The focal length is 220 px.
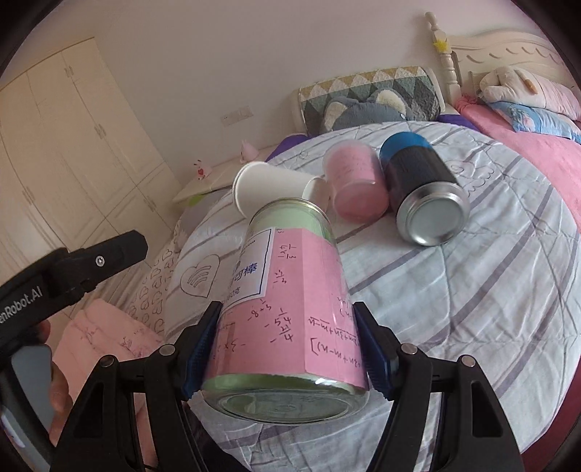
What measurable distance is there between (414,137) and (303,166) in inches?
8.35

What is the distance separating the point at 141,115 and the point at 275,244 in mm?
2165

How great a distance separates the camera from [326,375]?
2.49 inches

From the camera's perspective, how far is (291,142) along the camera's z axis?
0.962 m

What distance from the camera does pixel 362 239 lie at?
0.199m

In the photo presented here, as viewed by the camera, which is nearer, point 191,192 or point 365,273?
point 365,273

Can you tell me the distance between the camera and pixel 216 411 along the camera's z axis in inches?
5.19

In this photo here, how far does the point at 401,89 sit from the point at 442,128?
68.8cm

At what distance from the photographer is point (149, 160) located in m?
1.625

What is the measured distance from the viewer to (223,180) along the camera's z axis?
4.273ft

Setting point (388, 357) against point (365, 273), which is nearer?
point (388, 357)

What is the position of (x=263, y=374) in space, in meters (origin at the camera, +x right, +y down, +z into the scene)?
(-0.007, 0.039, 0.062)

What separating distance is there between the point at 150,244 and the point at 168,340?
5.937 feet

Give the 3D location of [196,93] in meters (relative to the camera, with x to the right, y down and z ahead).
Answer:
(-0.632, -1.081, 1.194)

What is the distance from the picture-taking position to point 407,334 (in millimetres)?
121

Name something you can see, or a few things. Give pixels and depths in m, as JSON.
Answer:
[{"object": "white paper cup", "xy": [268, 188], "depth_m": 0.231}, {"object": "pink paper label", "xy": [287, 305], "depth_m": 0.082}, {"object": "pink cup", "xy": [357, 181], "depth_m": 0.183}, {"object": "round striped table", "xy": [471, 290], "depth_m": 0.116}]

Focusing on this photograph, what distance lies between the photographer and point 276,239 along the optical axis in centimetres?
11.3

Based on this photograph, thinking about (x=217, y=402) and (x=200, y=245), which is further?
(x=200, y=245)
